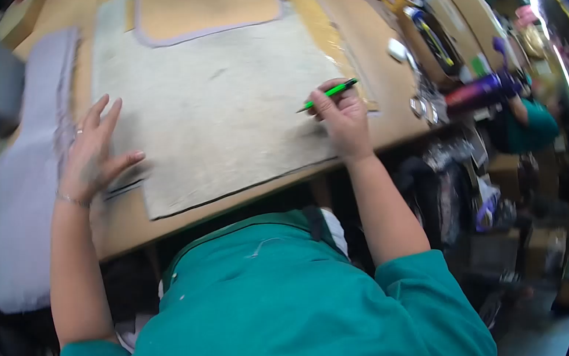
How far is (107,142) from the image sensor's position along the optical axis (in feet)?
0.673

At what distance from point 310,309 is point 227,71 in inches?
12.93

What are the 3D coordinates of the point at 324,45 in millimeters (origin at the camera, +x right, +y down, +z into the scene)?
(76, -244, 362)

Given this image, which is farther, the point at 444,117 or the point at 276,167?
the point at 444,117

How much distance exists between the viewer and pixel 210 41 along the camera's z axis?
309mm

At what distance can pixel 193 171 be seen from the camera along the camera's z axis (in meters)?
0.284

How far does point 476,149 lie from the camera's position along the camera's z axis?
0.793m

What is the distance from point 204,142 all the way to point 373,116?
0.927ft

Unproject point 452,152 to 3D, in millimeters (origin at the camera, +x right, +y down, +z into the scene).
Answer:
(459, -77, 491)

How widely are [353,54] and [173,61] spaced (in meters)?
0.323

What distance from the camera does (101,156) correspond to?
0.627ft

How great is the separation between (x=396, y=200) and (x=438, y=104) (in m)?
0.341

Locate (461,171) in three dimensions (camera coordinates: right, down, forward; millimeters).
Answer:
(556, -32, 551)

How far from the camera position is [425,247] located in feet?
0.896

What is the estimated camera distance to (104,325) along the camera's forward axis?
0.166m

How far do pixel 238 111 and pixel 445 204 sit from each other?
0.598m

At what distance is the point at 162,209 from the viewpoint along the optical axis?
0.878 feet

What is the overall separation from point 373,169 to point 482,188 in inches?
30.89

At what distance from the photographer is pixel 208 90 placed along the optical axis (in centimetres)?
30.3

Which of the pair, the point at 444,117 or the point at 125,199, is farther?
the point at 444,117
